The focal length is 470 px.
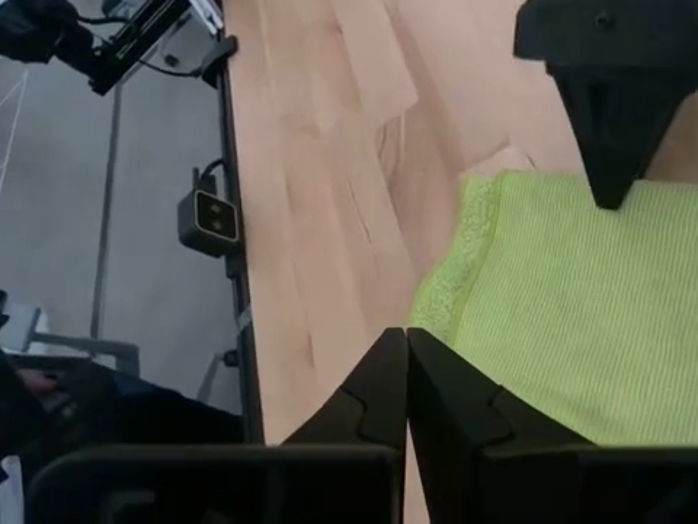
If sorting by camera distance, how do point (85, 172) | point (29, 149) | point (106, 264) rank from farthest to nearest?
1. point (29, 149)
2. point (85, 172)
3. point (106, 264)

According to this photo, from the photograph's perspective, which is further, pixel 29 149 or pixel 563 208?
pixel 29 149

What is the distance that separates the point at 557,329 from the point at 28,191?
12.932 ft

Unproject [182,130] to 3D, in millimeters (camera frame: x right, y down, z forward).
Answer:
(-815, -647, 2344)

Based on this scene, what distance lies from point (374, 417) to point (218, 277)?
1807mm

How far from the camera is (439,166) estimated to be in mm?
334

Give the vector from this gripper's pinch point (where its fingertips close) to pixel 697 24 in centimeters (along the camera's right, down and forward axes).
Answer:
(8.3, -8.7, 2.0)

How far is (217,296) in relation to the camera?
1.76 metres

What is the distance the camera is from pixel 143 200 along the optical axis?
7.702ft

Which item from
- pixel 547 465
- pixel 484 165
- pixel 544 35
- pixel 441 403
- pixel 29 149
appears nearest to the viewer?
pixel 547 465

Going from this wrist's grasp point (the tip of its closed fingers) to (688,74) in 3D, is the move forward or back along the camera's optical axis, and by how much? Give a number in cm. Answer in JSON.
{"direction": "forward", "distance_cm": 2.7}

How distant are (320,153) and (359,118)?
4.6cm

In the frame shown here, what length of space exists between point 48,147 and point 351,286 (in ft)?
12.56

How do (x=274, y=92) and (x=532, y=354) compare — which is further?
(x=274, y=92)

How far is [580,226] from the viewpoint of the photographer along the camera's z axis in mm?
262

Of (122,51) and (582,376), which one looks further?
(122,51)

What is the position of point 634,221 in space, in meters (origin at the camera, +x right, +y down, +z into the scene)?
(0.154, -0.021, 0.246)

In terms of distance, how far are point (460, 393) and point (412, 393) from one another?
0.02 metres

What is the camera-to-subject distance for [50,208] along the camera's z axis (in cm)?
303.3

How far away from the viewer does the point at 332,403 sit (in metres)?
0.07

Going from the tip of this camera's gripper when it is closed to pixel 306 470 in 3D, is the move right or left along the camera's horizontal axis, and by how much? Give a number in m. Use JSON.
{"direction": "left", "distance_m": 0.018}

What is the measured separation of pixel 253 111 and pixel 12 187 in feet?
13.02

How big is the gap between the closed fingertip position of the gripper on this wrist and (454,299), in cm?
19.5

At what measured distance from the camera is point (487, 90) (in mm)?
330

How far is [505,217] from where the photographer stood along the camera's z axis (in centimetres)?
29.2

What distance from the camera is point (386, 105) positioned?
1.268 feet

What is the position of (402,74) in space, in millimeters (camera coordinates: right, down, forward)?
(44, -154, 386)
